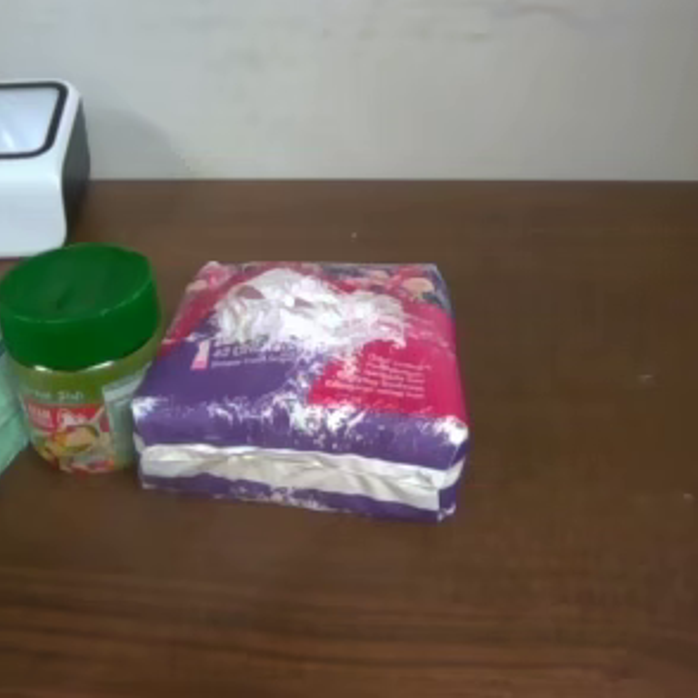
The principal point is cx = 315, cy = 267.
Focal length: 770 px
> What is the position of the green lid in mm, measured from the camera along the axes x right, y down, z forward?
(-96, 14, 310)
